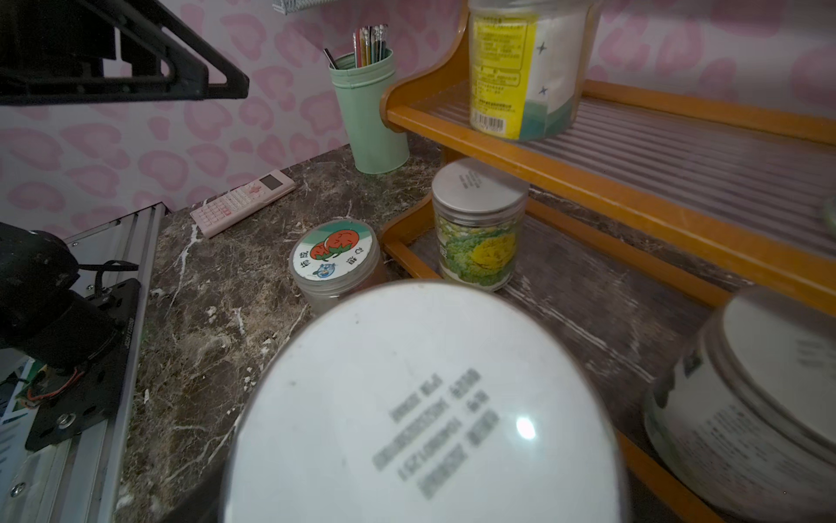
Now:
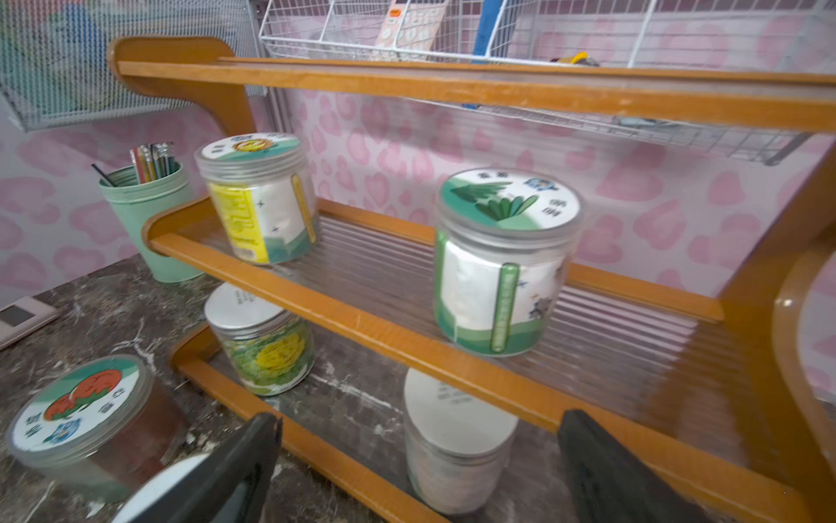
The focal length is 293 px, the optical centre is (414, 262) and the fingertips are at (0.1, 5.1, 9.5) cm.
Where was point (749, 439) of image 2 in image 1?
out of view
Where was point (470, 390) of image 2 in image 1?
out of view
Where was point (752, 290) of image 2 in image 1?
out of view
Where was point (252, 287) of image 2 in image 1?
[508, 162]
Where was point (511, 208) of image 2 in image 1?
out of view
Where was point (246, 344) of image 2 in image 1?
[469, 232]
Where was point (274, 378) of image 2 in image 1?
[480, 277]
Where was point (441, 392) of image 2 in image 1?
[804, 356]
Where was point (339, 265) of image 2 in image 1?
[613, 149]
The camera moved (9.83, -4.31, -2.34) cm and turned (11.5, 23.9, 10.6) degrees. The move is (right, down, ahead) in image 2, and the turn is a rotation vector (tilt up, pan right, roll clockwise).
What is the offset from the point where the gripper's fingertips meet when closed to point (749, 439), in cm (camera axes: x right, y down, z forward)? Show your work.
Match in image 1: out of view, so can't triangulate
Depth by eye ≈ 15.0 cm
Right of the camera ≈ 17.2 cm
Down from the camera ≈ 8.5 cm
From the fingertips = (right, down, depth) - fingertips = (17.2, 8.5, 15.0) - (0.1, 5.1, 9.5) = (17.1, 3.4, 5.5) cm
If I closed now, would that point be between the fingertips? no
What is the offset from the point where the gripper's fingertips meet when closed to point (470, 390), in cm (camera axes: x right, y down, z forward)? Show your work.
Match in image 1: out of view, so can't triangulate
Depth by eye ≈ 17.2 cm
Right of the camera ≈ 3.3 cm
Down from the camera ≈ 7.0 cm
From the fingertips = (right, down, depth) - fingertips = (3.3, 7.0, 17.2) - (0.1, 5.1, 9.5) = (3.2, 1.9, 7.7) cm
If I closed now, would that point be between the fingertips? no
